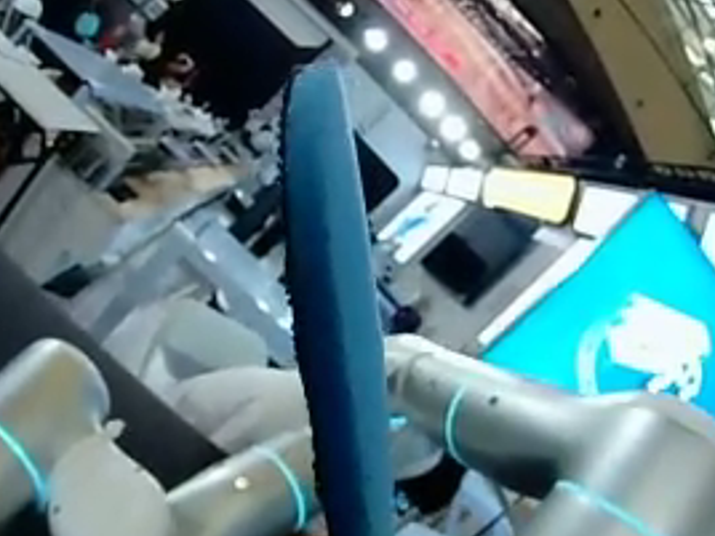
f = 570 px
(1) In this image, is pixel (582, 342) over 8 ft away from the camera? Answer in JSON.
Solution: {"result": false}
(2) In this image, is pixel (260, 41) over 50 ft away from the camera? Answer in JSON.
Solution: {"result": false}
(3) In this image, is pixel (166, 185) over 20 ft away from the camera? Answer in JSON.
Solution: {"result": false}
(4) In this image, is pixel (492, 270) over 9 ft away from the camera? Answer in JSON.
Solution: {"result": true}
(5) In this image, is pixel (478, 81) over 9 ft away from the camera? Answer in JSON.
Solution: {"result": true}
